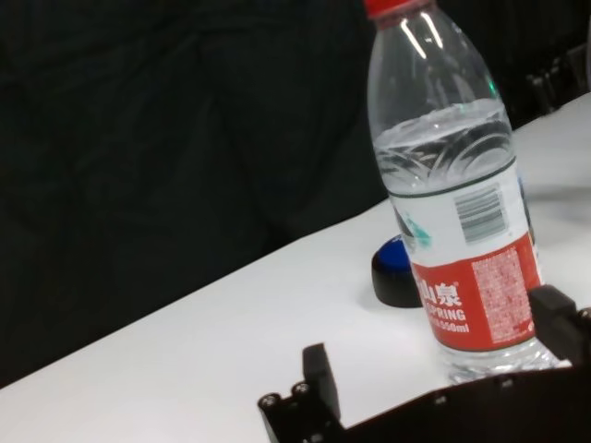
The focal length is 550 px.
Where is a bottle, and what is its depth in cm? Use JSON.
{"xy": [440, 125], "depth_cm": 24.8}
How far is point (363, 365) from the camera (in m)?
0.377
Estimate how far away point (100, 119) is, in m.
0.528
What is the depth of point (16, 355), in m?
0.550
